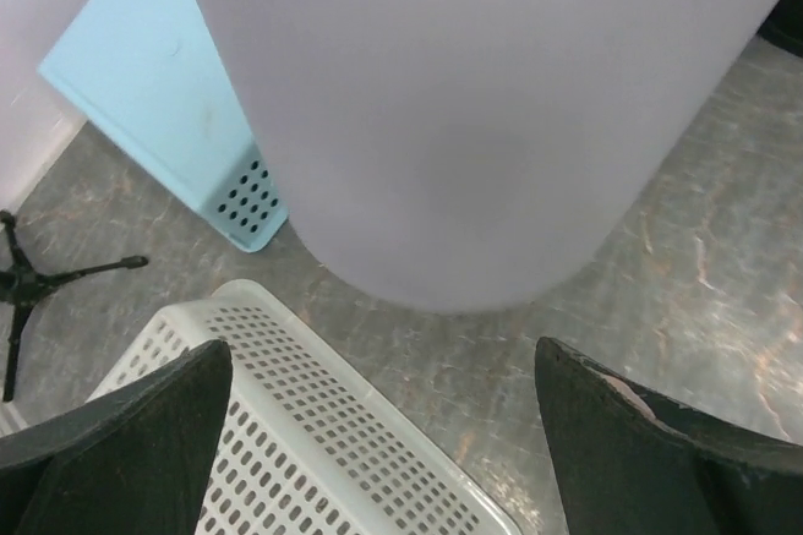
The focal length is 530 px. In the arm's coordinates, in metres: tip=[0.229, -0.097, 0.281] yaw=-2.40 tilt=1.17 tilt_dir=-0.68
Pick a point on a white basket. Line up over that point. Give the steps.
White basket: at (340, 496)
Spot straight below the gripper: (504, 394)
Gap right in the image ≈ -0.086 m
Gap up in the image ≈ -0.062 m
Image right, in the arm's axes = (cos(yaw), sin(yaw)) = (cos(-2.40), sin(-2.40)) = (-0.737, -0.675)
Image up, in the arm's axes = (-sin(yaw), cos(yaw)) = (0.675, -0.737)
Move = gap right * image right + gap up * image up = -0.086 * (-0.737, -0.675) + (-0.062) * (0.675, -0.737) = (0.022, 0.104) m
Target = tip + move = (0.229, -0.097) + (0.022, 0.104) = (0.251, 0.007) m
Distance to move = sqrt(0.022^2 + 0.104^2) = 0.106 m
Lined up before moving (within 0.02 m)? 0.106 >= 0.02, so no
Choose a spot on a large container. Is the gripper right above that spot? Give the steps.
Large container: at (470, 115)
Spot straight below the gripper: (504, 394)
Gap right in the image ≈ 0.030 m, ignoring height (the point only appears left of the landing spot because of the viewpoint)
Gap up in the image ≈ 0.066 m
Image right, in the arm's axes = (cos(yaw), sin(yaw)) = (cos(-2.40), sin(-2.40)) = (-0.737, -0.675)
Image up, in the arm's axes = (-sin(yaw), cos(yaw)) = (0.675, -0.737)
Move = gap right * image right + gap up * image up = 0.030 * (-0.737, -0.675) + 0.066 * (0.675, -0.737) = (0.022, -0.069) m
Target = tip + move = (0.229, -0.097) + (0.022, -0.069) = (0.251, -0.166) m
Distance to move = sqrt(0.022^2 + (-0.069)^2) = 0.072 m
Lined up (within 0.02 m)? 0.072 >= 0.02, so no
